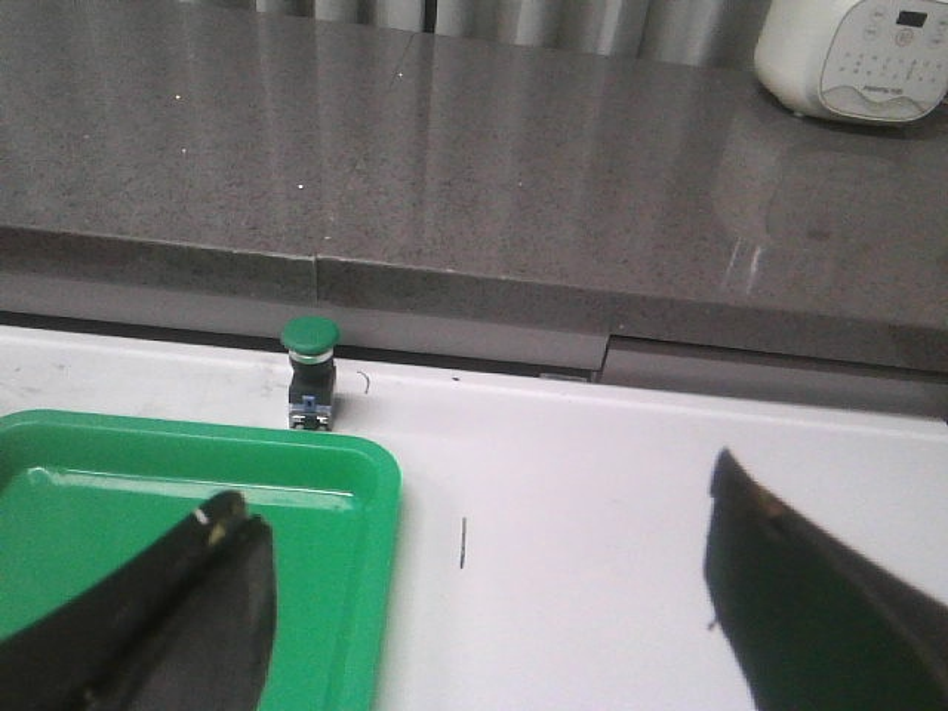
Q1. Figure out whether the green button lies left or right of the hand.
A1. left

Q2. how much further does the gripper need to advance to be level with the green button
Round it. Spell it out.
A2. thirty-five centimetres

